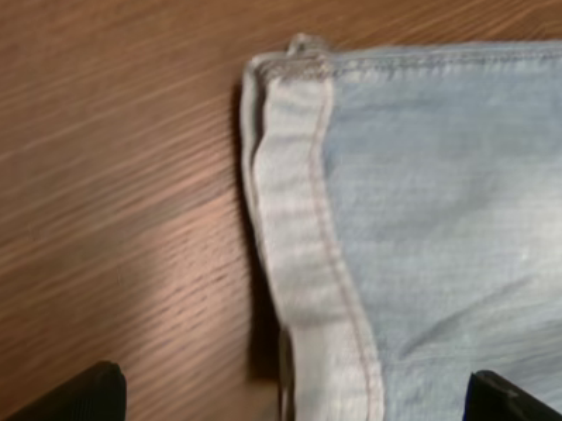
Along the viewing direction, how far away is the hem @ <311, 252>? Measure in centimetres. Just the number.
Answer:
21.4
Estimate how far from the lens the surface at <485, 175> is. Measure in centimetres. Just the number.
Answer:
23.9
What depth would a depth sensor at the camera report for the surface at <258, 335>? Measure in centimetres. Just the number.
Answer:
20.8
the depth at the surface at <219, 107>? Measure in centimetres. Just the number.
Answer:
22.2
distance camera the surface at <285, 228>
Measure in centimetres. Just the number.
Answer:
21.6
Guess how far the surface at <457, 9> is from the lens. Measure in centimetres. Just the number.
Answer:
27.5
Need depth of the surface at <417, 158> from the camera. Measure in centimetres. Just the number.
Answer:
23.2
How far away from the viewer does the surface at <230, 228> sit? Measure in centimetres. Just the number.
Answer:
21.3
